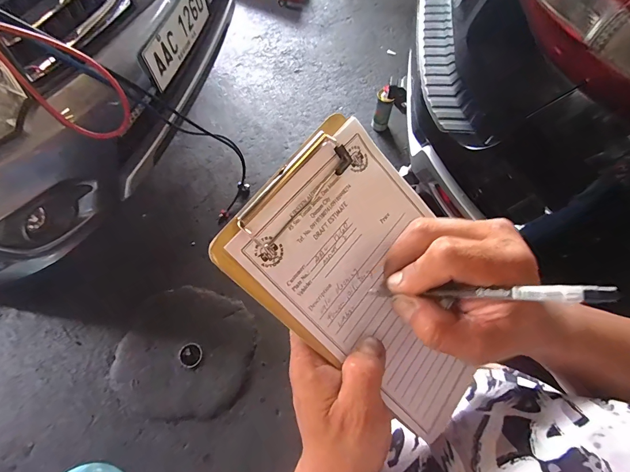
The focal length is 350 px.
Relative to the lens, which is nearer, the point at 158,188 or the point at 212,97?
the point at 158,188

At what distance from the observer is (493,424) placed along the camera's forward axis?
0.818 feet

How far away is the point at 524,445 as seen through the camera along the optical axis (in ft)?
0.730

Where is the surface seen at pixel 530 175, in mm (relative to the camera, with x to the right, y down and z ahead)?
(577, -163, 930)

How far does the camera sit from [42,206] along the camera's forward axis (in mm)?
918

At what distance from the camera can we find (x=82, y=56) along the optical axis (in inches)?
31.31

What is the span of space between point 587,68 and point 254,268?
636 millimetres

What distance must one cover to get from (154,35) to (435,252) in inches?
44.88

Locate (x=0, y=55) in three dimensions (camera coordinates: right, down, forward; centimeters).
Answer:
(-66.1, -37.9, 73.0)

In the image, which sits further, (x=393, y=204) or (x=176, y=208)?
(x=176, y=208)

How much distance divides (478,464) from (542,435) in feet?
0.146

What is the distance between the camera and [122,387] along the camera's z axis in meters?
1.348

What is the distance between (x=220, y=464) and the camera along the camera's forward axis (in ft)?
4.271

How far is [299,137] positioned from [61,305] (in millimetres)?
1334

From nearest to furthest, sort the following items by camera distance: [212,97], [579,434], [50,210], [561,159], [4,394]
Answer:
[579,434]
[561,159]
[50,210]
[4,394]
[212,97]

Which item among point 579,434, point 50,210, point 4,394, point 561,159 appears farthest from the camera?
point 4,394

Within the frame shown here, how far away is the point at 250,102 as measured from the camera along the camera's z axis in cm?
200.2

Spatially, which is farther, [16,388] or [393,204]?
[16,388]

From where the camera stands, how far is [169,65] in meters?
1.077

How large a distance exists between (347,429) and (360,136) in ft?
0.650

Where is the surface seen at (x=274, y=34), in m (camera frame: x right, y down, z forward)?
(-0.265, -1.316, 2.273)

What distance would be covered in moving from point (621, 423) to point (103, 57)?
3.792ft

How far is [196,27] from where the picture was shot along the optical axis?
1.165 metres
